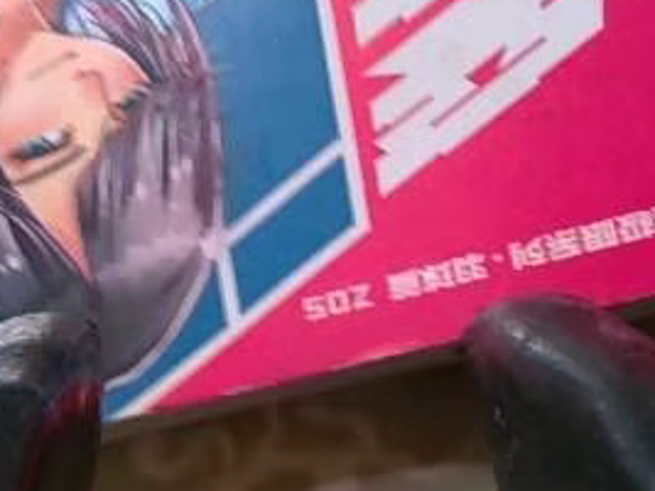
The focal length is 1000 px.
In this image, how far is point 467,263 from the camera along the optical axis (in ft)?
0.39

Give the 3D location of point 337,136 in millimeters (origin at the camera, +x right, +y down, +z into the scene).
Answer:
(1, -14, 127)

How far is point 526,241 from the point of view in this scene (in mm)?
117

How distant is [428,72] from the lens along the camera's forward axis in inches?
4.92

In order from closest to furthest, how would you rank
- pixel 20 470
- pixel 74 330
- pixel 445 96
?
pixel 20 470
pixel 74 330
pixel 445 96

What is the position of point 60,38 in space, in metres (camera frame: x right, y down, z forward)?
(-0.039, -0.030, 0.141)

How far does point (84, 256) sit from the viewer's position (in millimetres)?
133

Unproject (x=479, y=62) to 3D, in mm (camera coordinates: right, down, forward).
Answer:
(18, -23, 123)

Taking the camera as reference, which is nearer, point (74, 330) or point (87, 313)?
point (74, 330)

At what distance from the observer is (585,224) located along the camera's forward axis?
11.5 centimetres

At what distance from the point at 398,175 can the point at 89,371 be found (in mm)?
47

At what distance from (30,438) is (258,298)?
56mm

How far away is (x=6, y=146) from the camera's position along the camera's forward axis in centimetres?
14.0

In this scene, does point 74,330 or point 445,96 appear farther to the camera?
point 445,96

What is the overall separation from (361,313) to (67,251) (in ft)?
0.14

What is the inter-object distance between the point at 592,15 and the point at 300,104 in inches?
1.49

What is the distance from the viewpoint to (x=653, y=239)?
0.367ft

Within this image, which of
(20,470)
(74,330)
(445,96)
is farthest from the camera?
(445,96)

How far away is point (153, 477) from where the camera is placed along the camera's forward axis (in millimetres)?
136

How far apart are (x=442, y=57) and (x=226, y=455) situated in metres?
0.06

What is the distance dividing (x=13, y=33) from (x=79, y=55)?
0.01 meters

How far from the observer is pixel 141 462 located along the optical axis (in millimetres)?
137

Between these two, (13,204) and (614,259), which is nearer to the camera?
(614,259)
